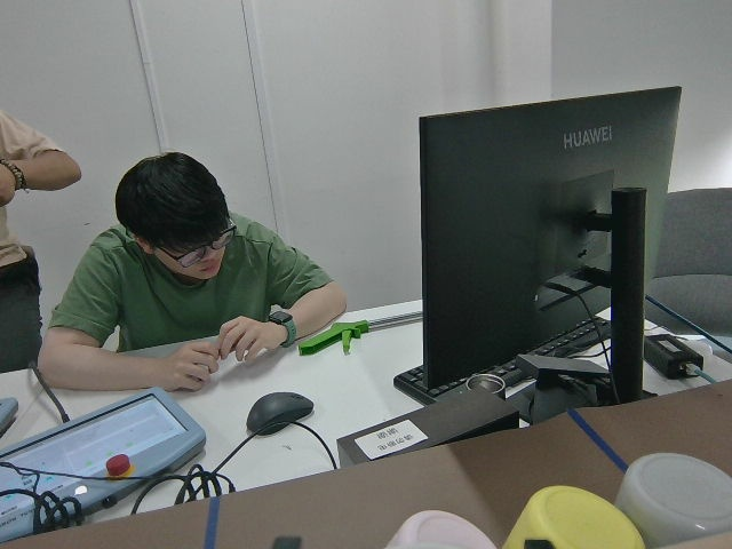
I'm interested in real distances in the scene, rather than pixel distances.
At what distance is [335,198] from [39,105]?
122.5 cm

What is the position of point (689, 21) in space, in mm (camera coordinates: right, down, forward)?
(1116, -873, 1824)

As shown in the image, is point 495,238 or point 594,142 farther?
point 594,142

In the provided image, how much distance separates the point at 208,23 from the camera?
2107mm

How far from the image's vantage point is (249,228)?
1229 millimetres

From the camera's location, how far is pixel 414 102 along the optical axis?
7.797 ft

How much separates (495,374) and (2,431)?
83.7 cm

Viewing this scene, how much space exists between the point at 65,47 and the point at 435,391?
2.015m

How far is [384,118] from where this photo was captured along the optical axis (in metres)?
2.367

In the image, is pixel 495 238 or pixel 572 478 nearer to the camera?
pixel 572 478

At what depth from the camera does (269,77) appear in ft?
7.252

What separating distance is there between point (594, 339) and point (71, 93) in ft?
6.827

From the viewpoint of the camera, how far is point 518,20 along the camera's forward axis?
1896 millimetres

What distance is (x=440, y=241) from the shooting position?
22.48 inches

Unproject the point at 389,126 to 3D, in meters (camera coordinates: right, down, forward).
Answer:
(0.099, -0.659, 2.381)

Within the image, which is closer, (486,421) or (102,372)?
(486,421)

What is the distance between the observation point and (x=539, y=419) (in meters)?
0.717

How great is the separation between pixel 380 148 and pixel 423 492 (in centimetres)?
203.9

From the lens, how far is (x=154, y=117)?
7.052ft

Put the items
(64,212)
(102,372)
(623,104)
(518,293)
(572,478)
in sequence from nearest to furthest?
(572,478), (518,293), (623,104), (102,372), (64,212)

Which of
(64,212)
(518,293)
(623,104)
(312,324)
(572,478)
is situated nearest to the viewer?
(572,478)

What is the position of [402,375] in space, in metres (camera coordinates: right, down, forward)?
(0.059, 0.176, 0.902)

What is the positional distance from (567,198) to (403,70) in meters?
1.840
